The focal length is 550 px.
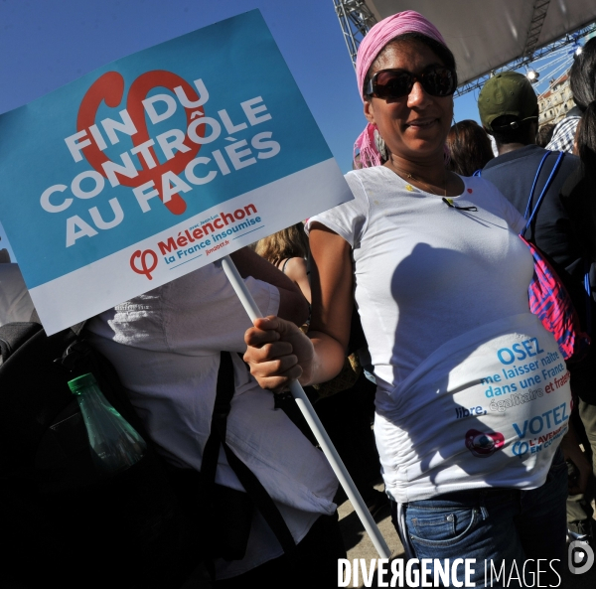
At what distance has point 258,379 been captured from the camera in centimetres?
107

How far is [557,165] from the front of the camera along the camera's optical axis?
7.02 ft

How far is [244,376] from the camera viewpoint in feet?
4.35

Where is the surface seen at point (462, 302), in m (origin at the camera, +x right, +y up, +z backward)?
(0.36, -0.02, -1.21)

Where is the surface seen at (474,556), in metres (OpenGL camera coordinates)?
(0.37, -0.56, -1.16)

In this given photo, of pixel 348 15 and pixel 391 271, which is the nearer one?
pixel 391 271

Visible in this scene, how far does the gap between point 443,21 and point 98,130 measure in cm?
1264

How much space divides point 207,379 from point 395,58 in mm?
901

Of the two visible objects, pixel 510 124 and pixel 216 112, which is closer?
pixel 216 112

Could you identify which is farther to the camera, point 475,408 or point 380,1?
point 380,1

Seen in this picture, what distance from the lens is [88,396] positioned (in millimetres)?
1168

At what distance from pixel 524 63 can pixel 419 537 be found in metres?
16.0

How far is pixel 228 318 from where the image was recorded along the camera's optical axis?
4.23ft

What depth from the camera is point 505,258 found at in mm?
1277

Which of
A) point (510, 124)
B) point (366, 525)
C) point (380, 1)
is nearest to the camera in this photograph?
point (366, 525)

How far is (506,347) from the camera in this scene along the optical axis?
1187 millimetres

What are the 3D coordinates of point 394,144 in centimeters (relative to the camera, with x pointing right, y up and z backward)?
(25, 38, -138)

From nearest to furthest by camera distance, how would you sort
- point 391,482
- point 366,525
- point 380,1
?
point 366,525 < point 391,482 < point 380,1

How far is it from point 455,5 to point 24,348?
12387mm

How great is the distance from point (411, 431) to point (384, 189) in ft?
1.84

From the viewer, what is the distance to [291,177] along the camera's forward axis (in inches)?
45.1

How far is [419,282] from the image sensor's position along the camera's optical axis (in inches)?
47.3

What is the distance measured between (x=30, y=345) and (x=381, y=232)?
0.81 meters
